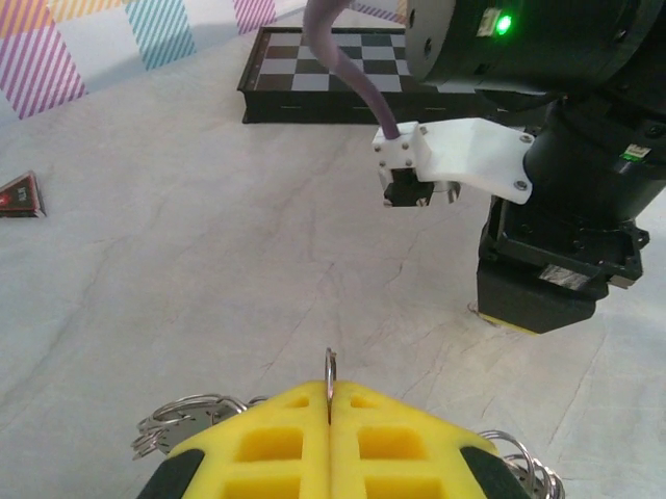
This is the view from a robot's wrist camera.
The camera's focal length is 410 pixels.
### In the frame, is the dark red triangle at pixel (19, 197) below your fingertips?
No.

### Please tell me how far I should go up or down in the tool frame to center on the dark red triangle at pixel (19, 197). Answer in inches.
You'd move 1.8 inches down.

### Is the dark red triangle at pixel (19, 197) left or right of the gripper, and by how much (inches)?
It's 11.2 inches to the left.

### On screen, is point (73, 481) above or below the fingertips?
In the photo, point (73, 481) is below the fingertips.

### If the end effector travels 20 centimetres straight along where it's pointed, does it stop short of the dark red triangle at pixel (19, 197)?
Yes

